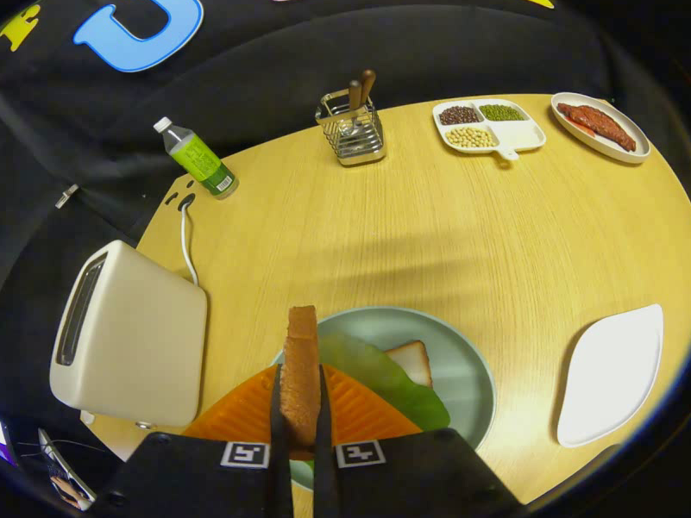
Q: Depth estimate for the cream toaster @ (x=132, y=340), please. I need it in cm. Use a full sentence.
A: From where the picture was taken, the cream toaster @ (x=132, y=340) is about 20.0 cm away.
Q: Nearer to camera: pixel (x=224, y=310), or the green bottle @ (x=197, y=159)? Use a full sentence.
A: Of the green bottle @ (x=197, y=159) and pixel (x=224, y=310), the one nearer the lens is pixel (x=224, y=310).
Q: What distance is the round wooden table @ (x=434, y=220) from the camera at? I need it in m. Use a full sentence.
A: The distance from the camera to the round wooden table @ (x=434, y=220) is 0.305 m.
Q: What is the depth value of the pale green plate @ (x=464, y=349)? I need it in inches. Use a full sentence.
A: The z-distance from the camera to the pale green plate @ (x=464, y=349) is 7.9 in.
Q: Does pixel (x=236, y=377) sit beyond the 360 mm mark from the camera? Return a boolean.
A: false
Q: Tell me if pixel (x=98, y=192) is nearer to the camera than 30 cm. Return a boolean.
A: false
